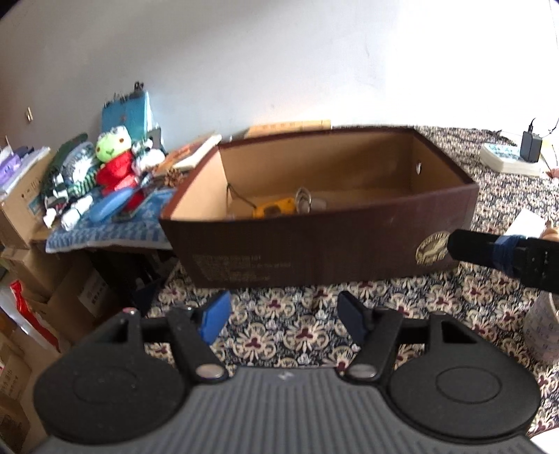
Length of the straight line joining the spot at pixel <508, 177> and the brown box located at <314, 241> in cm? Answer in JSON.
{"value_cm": 51.2}
